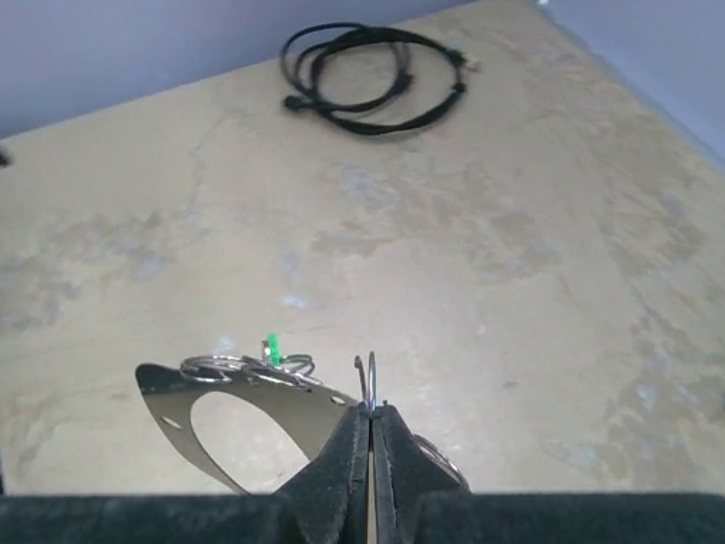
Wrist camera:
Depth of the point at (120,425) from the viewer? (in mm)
Somewhere near 469 millimeters.

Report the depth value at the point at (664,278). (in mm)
548 millimeters or so.

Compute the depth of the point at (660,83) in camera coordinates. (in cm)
Estimated at 69.5 centimeters.

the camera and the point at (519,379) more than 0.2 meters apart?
yes

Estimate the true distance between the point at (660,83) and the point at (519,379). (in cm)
approx 42.2 centimeters

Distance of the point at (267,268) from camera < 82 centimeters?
yes

